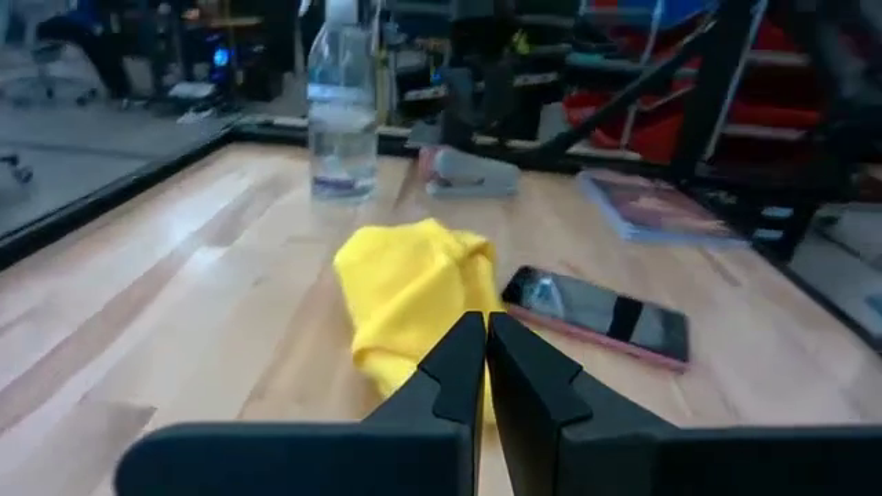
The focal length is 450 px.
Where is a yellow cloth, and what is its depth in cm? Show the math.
Position in the image: (415, 269)
Edges: (351, 316), (495, 287)
Apparent size = √((495 - 351)² + (316 - 287)²) = 147 px
Real size ≈ 12.1 cm
Distance = focal length · real size / apparent size = 450 · 12.1 / 147 = 37.0 cm
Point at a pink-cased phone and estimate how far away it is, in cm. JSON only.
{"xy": [620, 345], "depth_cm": 36.2}
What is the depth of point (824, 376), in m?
0.354
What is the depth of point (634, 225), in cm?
57.8
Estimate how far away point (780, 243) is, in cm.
81.8
